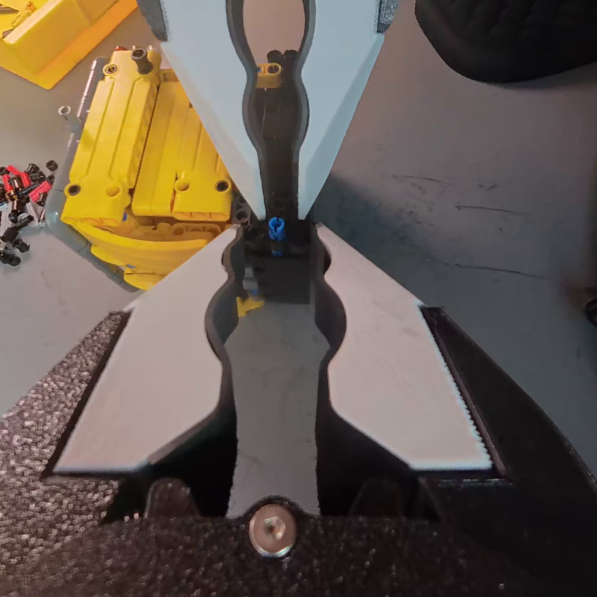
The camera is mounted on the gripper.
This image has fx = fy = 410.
Query: By what amount is the spot at (501, 313) deeper than the spot at (86, 498), in mm?
Result: The spot at (501, 313) sits 149 millimetres further back.
Query: Distance from camera: which is greater, the spot at (226, 265) or the spot at (364, 163)?
Result: That would be the spot at (364, 163).
Query: By how much does the camera's distance to the spot at (506, 203) exceed its distance to the spot at (93, 68), in mm?
Result: About 53 millimetres.
Query: Can you estimate how far the spot at (506, 203) is from the spot at (86, 498), in mm?
Result: The distance is about 239 millimetres.
Query: What's the distance from my viewpoint to the spot at (401, 170), in mm?
Result: Close to 247 millimetres.
Query: Determine the distance from the spot at (93, 68) to the spot at (501, 313). Use mm.
Result: 228 millimetres or so.
